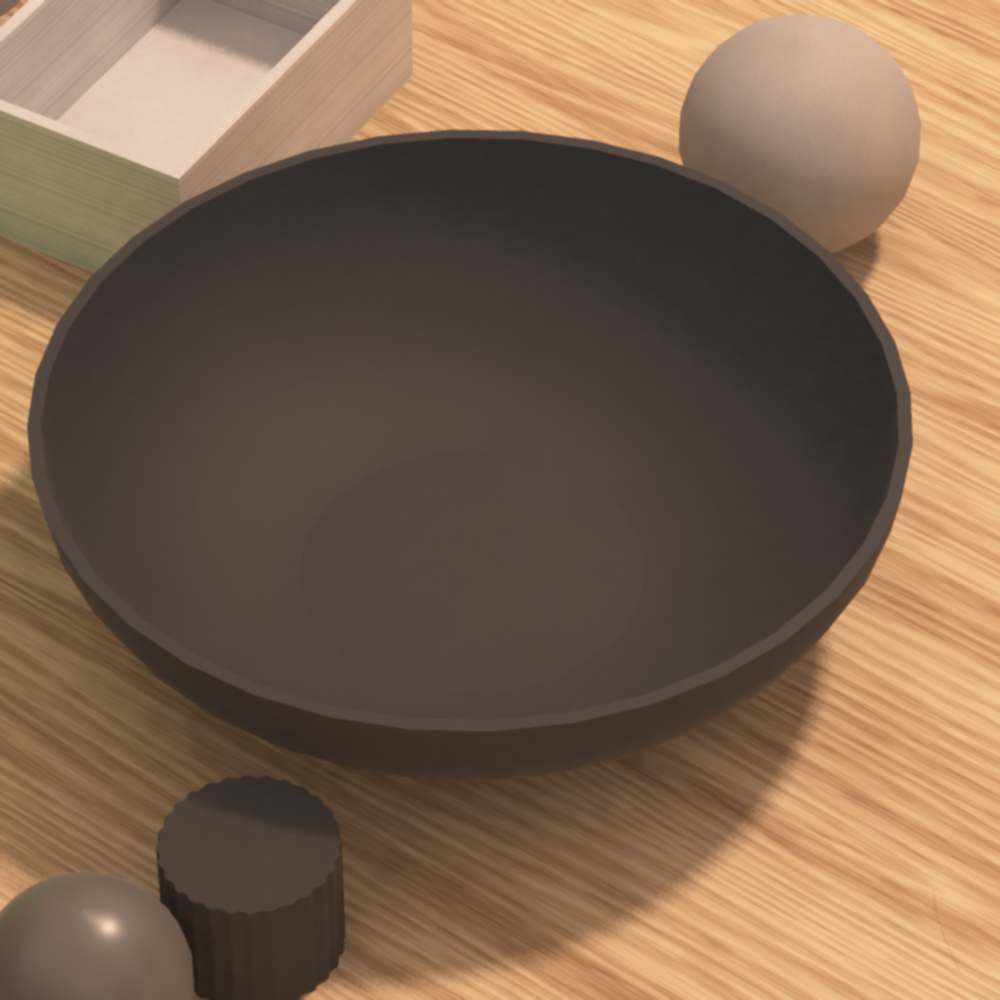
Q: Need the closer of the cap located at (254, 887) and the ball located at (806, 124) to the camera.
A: the cap
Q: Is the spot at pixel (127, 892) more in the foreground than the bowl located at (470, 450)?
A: yes
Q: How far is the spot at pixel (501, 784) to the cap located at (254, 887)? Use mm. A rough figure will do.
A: 79mm
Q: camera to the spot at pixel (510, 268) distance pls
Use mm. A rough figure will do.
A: 1038mm
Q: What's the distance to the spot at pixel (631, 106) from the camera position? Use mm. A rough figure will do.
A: 1118mm
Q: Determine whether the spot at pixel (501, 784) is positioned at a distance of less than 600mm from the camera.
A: no
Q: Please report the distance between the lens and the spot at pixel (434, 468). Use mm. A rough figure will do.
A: 1019mm
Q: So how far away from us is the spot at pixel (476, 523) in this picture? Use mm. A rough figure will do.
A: 1006mm
